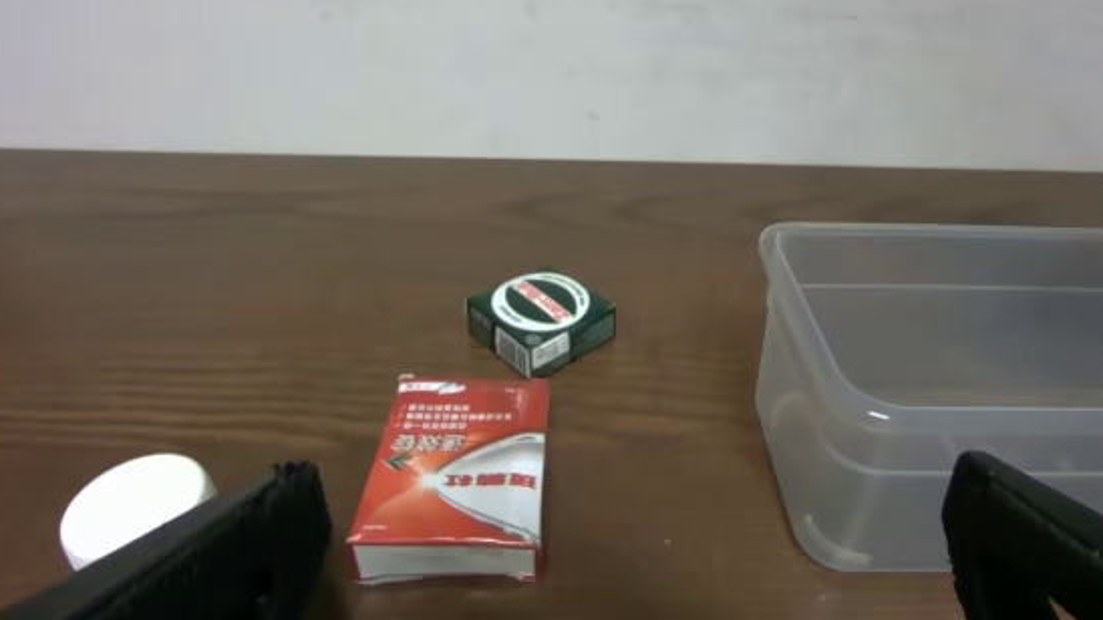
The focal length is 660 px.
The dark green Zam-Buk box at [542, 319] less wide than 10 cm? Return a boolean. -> True
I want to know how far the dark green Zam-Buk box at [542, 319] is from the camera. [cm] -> 36.3 cm.
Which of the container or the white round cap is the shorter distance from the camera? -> The white round cap.
